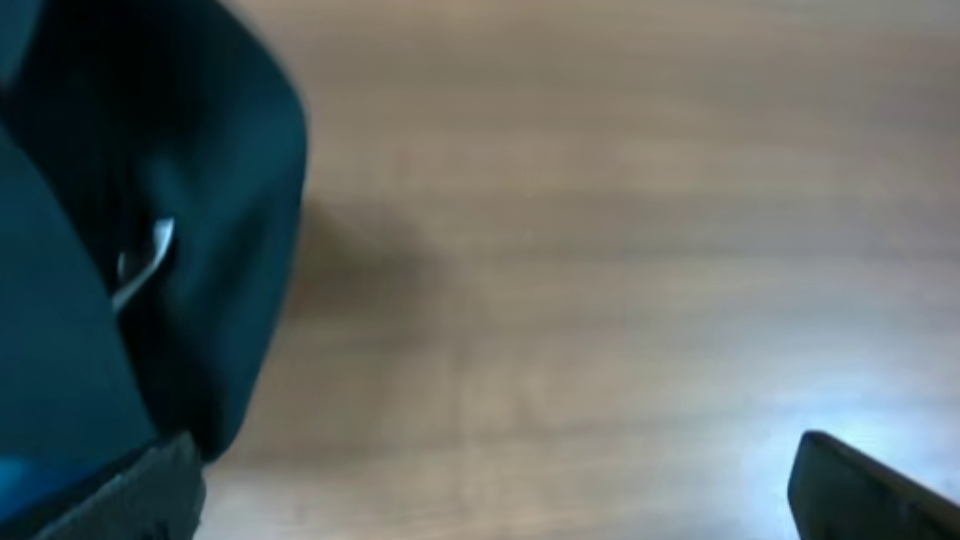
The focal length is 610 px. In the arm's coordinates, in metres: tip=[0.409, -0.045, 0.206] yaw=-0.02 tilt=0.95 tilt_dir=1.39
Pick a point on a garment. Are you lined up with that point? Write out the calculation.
Garment: at (102, 115)
Going straight down, the gripper lands at: (400, 526)
Error right in the picture ≈ -0.112 m
Error up in the picture ≈ 0.109 m
Picture right, in the arm's axes = (cos(yaw), sin(yaw)) = (cos(-0.02), sin(-0.02)) = (1.000, -0.020)
Picture up, in the arm's axes = (-sin(yaw), cos(yaw)) = (0.020, 1.000)
Move = error right × picture right + error up × picture up = -0.112 × (1.000, -0.020) + 0.109 × (0.020, 1.000) = (-0.110, 0.111) m
Target = tip + move = (0.409, -0.045) + (-0.110, 0.111) = (0.299, 0.066) m
Length of the move = √((-0.110)² + 0.111²) = 0.156 m
Lined up (within 0.02 m)? 0.156 ≥ 0.02, so no
